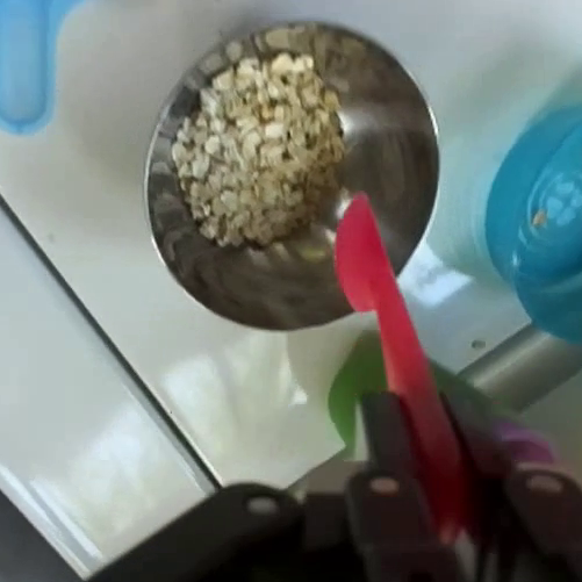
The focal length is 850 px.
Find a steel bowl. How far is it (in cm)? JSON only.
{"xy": [268, 286], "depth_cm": 37.4}
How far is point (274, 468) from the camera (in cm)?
46.4
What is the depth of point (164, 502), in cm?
45.1
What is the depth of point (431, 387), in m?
0.17
